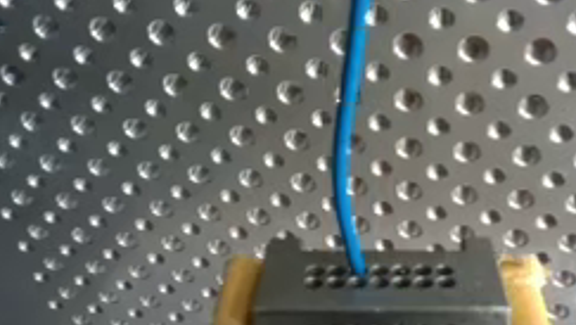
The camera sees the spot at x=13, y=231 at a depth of 32.3 centimeters.
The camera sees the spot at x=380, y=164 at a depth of 25.5 centimeters.
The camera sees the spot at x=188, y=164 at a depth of 27.3 centimeters.
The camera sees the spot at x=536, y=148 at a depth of 22.9 centimeters.
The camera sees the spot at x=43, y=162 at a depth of 29.1 centimeters.
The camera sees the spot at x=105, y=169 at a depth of 28.8 centimeters.
